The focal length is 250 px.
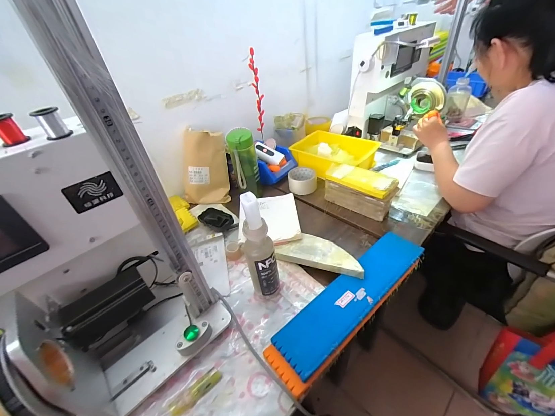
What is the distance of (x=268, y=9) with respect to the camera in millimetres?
753

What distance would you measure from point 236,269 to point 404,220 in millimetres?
406

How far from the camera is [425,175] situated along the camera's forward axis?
71.8cm

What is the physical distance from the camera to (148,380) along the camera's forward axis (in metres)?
0.38

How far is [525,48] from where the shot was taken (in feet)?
1.67

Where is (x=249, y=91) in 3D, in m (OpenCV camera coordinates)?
(-0.088, -0.368, 0.791)

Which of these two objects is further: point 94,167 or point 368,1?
point 368,1

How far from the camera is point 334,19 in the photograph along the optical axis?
36.42 inches

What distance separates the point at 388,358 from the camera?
99.1 cm

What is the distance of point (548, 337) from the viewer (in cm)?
58.4

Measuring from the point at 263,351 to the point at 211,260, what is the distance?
234mm

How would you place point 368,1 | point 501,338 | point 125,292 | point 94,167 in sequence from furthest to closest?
point 368,1 > point 501,338 > point 125,292 > point 94,167

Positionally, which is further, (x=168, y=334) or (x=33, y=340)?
(x=168, y=334)

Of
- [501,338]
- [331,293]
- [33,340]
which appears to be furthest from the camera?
[501,338]

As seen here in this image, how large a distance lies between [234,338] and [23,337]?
275 millimetres

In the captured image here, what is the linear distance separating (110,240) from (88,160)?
0.12m

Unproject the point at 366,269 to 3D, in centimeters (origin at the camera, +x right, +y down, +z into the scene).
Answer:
(17.5, 12.1, 49.6)

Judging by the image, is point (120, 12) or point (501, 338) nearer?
point (120, 12)

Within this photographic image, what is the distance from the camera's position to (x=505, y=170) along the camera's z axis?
0.51 meters

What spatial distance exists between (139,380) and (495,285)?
829 millimetres

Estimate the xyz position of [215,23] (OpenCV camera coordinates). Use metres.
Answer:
(-0.163, -0.485, 0.660)

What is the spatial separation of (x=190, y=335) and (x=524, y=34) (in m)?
0.84

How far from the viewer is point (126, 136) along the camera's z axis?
261mm
